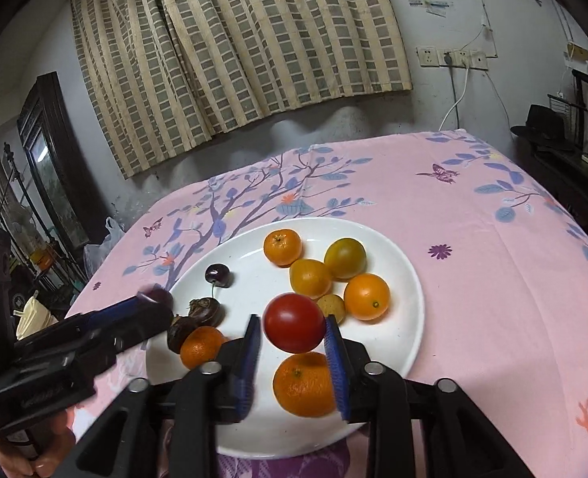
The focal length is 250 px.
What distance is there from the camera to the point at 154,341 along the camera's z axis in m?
0.200

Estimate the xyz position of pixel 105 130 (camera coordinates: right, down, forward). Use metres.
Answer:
(-0.980, -0.597, 0.921)

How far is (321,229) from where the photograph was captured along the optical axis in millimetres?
282

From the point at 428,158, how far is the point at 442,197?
149 millimetres

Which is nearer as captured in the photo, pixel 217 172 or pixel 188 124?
pixel 188 124

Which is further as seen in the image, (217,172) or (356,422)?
(217,172)

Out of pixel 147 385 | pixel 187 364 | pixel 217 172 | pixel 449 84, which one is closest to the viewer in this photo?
pixel 147 385

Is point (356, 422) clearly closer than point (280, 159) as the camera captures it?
Yes

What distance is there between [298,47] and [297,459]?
1.023 meters

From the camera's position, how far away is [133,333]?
0.334 ft

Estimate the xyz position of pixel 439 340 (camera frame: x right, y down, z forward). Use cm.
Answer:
(11.2, 7.5, 15.4)

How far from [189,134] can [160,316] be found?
884 mm

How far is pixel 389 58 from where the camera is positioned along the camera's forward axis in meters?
0.634

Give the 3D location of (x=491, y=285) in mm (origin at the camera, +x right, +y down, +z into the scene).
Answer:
(178, 37, 167)

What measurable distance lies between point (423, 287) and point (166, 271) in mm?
357

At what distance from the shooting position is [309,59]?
73.2cm

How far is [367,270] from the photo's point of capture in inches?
8.93

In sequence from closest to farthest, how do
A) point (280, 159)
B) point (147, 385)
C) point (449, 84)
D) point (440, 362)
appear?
1. point (147, 385)
2. point (440, 362)
3. point (280, 159)
4. point (449, 84)

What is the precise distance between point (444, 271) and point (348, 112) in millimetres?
869

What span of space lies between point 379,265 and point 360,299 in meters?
0.058

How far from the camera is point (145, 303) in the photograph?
0.119 meters

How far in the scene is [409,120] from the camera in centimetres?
84.9

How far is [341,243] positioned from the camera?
22.4 cm
